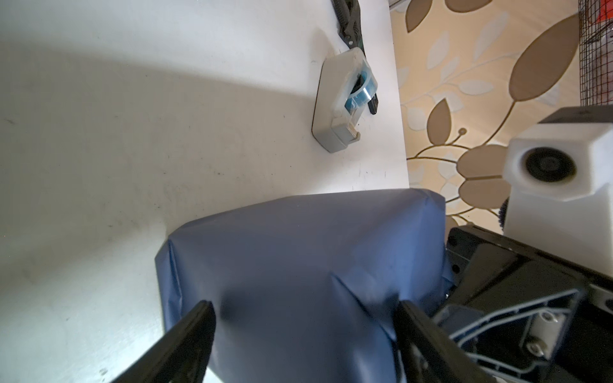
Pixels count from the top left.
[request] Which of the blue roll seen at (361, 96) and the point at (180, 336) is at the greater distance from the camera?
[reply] the blue roll seen at (361, 96)
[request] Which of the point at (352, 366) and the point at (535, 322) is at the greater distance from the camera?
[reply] the point at (535, 322)
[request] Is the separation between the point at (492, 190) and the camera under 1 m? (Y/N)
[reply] Y
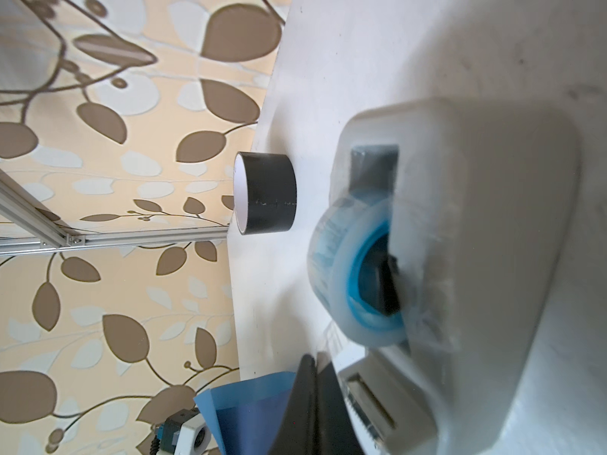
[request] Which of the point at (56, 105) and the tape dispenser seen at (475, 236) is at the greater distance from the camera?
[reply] the point at (56, 105)
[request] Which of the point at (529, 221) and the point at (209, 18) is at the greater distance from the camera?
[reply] the point at (209, 18)
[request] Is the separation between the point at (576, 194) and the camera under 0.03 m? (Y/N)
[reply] N
